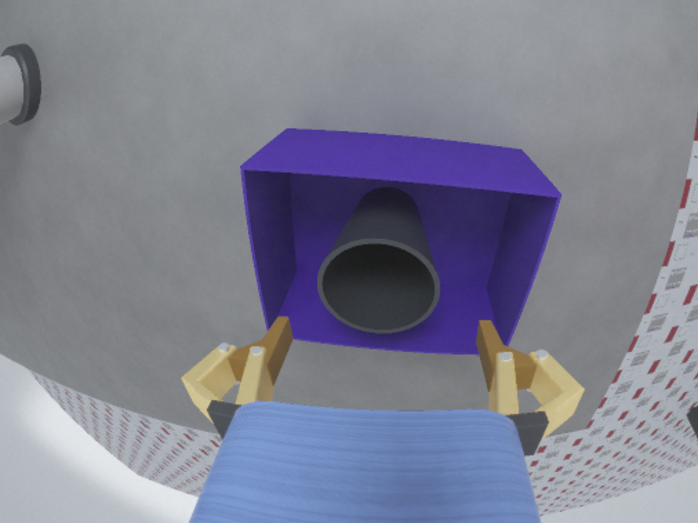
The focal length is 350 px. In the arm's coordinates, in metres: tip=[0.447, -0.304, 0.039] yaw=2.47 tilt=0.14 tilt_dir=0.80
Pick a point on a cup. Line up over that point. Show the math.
Cup: pixel (381, 271)
Where the gripper would land: (394, 207)
Gap right in the picture: about -0.008 m
Gap up in the picture: about -0.033 m
Picture right, in the arm's axes = (cos(yaw), sin(yaw)) = (cos(2.47), sin(2.47)) = (-0.783, 0.622)
Picture up, in the arm's axes = (-sin(yaw), cos(yaw)) = (-0.622, -0.783)
Move = gap right * picture right + gap up * picture up = -0.008 * (-0.783, 0.622) + (-0.033) * (-0.622, -0.783) = (0.027, 0.021) m
Goal = tip + move = (0.447, -0.304) + (0.027, 0.021) = (0.474, -0.283) m
Distance to move = sqrt(0.027^2 + 0.021^2) = 0.034 m
Lined up before the move (within 0.02 m)? 0.034 >= 0.02, so no
